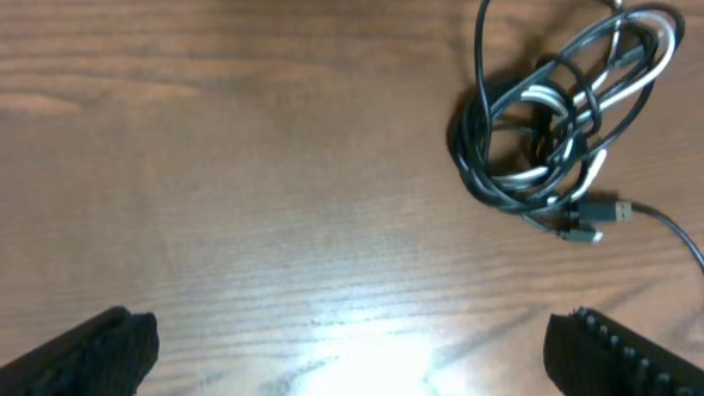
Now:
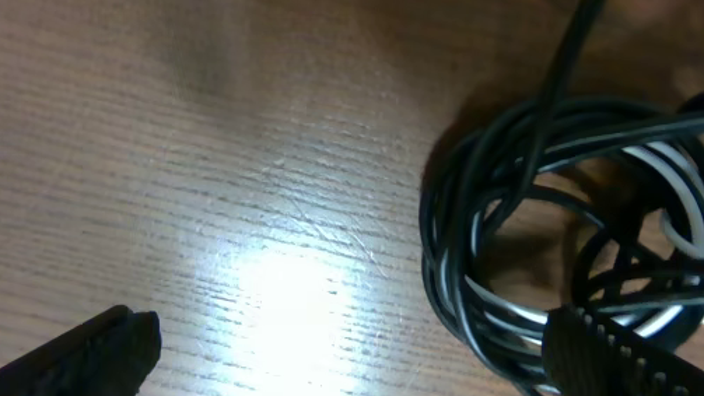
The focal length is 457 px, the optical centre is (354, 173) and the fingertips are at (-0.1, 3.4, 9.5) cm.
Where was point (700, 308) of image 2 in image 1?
[578, 135]
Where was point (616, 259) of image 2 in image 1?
[544, 142]
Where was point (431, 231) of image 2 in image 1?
[461, 163]
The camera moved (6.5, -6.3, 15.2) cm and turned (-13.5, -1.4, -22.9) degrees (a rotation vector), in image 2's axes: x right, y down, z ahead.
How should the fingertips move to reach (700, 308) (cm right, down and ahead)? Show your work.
Match in image 1: (578, 135)
Lens distortion: small
Corrected for the turn = (578, 135) rotated by (13.5, 1.4, 22.9) degrees = (616, 123)
Disparity in y = 123 − 308 = -185 px
Pixels from centre = 123 − 173 = -50 px
Depth = (focal length × move down − pixels from centre × move ahead) ÷ disparity = (457 × (-6.3) − (-50) × 15.2) ÷ (-185) = (-2879.1 − (-760)) ÷ (-185) = -2119.1 ÷ (-185) = 11.5 cm
Right of the camera = (x − centre x) × depth ÷ focal length = (700 − 354) × 11.5 ÷ 457 = 8.7 cm
Down from the camera = (y − centre y) × depth ÷ focal length = (308 − 173) × 11.5 ÷ 457 = 3.4 cm
Offset = (right, down, depth) − fingertips = (8.7, 3.4, 11.5) − (-0.1, 3.4, 9.5) = (8.8, 0.0, 2.0) cm
Between the fingers? no
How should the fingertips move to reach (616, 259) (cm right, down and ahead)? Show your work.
Match in image 1: (544, 142)
Lens distortion: small
Corrected for the turn = (544, 142) rotated by (13.5, 1.4, 22.9) degrees = (580, 115)
Disparity in y = 115 − 259 = -144 px
Pixels from centre = 115 − 173 = -58 px
Depth = (focal length × move down − pixels from centre × move ahead) ÷ disparity = (457 × (-6.3) − (-58) × 15.2) ÷ (-144) = (-2879.1 − (-881.6)) ÷ (-144) = -1997.5 ÷ (-144) = 13.9 cm
Right of the camera = (x − centre x) × depth ÷ focal length = (616 − 354) × 13.9 ÷ 457 = 8.0 cm
Down from the camera = (y − centre y) × depth ÷ focal length = (259 − 173) × 13.9 ÷ 457 = 2.6 cm
Offset = (right, down, depth) − fingertips = (8.0, 2.6, 13.9) − (-0.1, 3.4, 9.5) = (8.1, -0.8, 4.4) cm
Between the fingers? no
